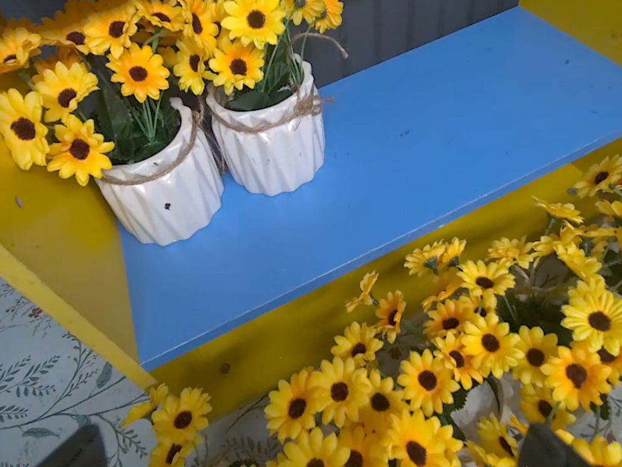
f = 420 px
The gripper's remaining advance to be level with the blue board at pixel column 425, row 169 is 0.27 m.
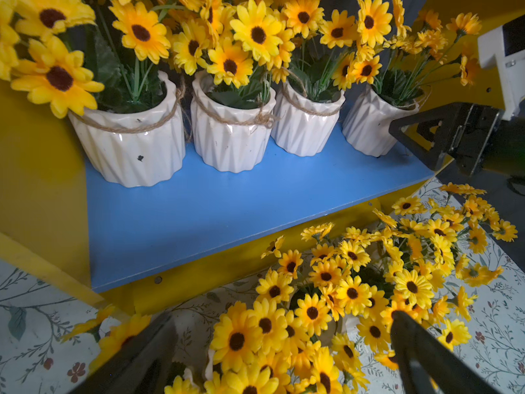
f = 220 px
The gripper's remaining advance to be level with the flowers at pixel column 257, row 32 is 0.14 m.
